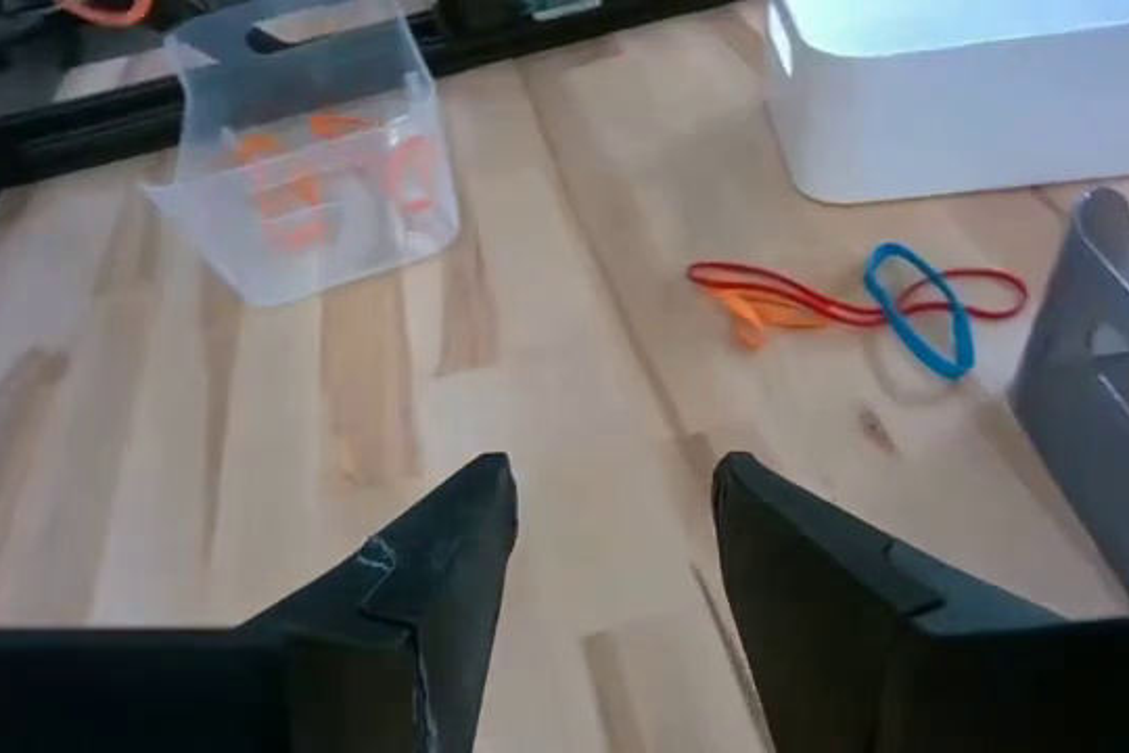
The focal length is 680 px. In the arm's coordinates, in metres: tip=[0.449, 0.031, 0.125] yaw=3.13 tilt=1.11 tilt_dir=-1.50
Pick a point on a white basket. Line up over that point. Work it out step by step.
White basket: pixel (981, 95)
Spot straight below the gripper: (668, 722)
Gap right in the picture ≈ 0.160 m
Gap up in the picture ≈ 0.223 m
Picture right, in the arm's axes = (cos(yaw), sin(yaw)) = (cos(3.13), sin(3.13)) = (-1.000, 0.012)
Picture up, in the arm's axes = (-sin(yaw), cos(yaw)) = (-0.012, -1.000)
Move = gap right * picture right + gap up * picture up = 0.160 * (-1.000, 0.012) + 0.223 * (-0.012, -1.000) = (-0.163, -0.221) m
Goal = tip + move = (0.449, 0.031) + (-0.163, -0.221) = (0.286, -0.190) m
Length of the move = sqrt((-0.163)^2 + (-0.221)^2) = 0.275 m
Lined up already (within 0.02 m)? 0.275 >= 0.02, so no
